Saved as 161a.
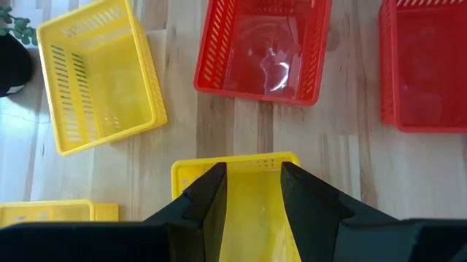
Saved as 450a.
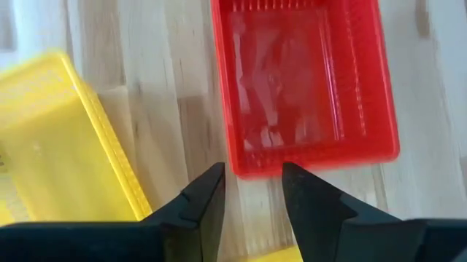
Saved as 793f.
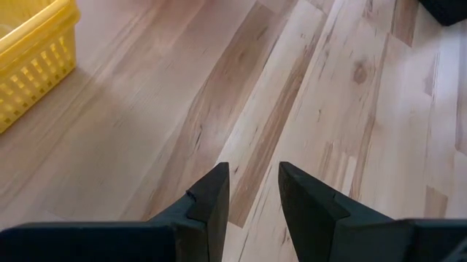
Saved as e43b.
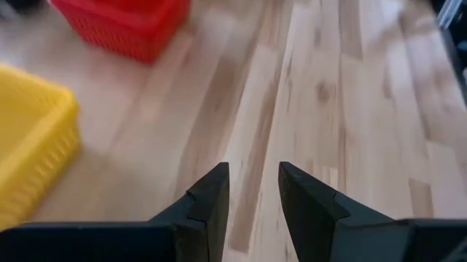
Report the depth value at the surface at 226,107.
About 28.5 centimeters.
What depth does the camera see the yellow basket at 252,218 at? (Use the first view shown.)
Around 25.4 centimeters.
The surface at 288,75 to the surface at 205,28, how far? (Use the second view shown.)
Around 9.2 centimeters.
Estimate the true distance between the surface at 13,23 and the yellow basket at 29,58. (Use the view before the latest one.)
They're about 9.0 centimeters apart.
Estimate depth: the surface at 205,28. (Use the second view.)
It's about 22.8 centimeters away.
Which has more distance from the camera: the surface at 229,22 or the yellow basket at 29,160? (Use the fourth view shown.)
the surface at 229,22
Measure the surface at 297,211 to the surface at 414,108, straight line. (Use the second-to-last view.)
Around 30.6 centimeters, point to point.
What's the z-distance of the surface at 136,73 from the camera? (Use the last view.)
28.2 centimeters or so.
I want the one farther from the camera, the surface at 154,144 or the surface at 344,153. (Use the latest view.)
I think the surface at 344,153.
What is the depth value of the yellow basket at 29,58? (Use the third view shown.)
13.2 centimeters or so.
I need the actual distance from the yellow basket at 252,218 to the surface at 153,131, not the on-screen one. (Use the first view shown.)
Looks like 15.4 centimeters.
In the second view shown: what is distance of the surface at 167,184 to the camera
The camera is 21.7 centimeters from the surface at 167,184.
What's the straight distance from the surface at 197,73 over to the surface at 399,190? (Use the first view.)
Roughly 23.0 centimeters in a straight line.
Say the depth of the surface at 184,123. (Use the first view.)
The surface at 184,123 sits about 28.1 centimeters away.
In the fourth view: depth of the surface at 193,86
Estimated at 29.0 centimeters.
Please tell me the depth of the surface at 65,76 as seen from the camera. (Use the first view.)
27.2 centimeters or so.
